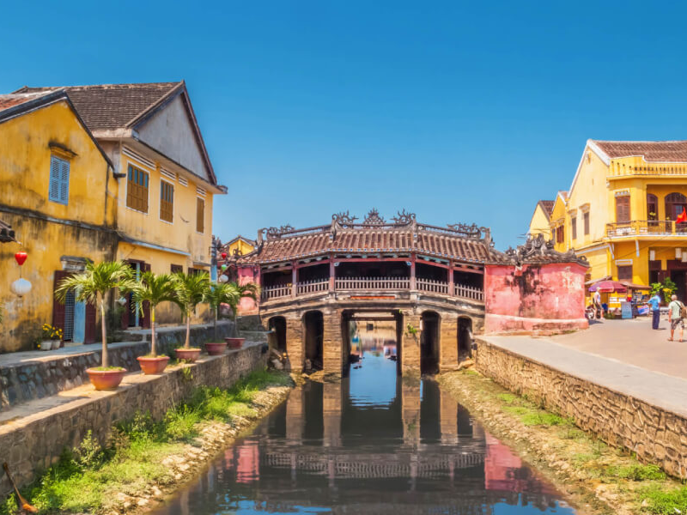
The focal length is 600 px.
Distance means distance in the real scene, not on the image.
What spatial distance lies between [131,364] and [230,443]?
2798mm

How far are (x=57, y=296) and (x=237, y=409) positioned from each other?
218 inches

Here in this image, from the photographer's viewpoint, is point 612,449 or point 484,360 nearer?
point 612,449

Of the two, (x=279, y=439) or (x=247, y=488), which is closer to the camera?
(x=247, y=488)

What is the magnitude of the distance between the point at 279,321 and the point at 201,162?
10.9 m

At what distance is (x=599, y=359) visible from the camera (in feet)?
53.4

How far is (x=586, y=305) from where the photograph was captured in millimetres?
33708

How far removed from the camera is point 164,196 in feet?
59.3

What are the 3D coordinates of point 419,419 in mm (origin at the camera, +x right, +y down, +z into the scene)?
(2143, 4571, 17008)

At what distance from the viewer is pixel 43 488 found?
25.1ft

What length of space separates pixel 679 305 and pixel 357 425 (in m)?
10.2

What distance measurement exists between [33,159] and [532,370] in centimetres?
1299

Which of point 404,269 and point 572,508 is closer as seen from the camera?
point 572,508

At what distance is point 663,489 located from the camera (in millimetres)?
8311

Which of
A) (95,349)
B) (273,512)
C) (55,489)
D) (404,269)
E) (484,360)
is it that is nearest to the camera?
(55,489)

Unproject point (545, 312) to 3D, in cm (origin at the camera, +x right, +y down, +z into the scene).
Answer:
(836, 226, 2501)

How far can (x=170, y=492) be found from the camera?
9625mm

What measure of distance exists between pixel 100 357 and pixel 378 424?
7.88 meters

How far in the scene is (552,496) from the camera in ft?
31.6

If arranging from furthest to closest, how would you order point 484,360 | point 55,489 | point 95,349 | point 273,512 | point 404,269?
point 404,269
point 484,360
point 95,349
point 273,512
point 55,489

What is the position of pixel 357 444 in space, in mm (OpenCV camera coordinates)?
(328, 4349, 14000)

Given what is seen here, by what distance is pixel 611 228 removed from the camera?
2978 cm

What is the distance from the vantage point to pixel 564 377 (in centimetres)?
1349
